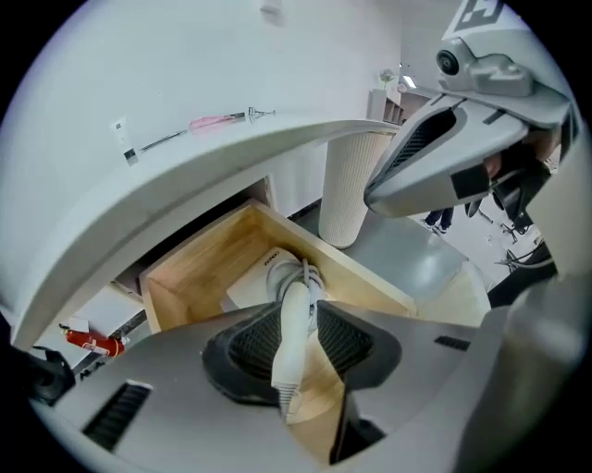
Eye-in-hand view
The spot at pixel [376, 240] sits 98.5 cm from the camera.
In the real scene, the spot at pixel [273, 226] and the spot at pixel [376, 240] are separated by 101.1 cm, point to point.
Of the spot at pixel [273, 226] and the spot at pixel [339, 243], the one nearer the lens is the spot at pixel [273, 226].
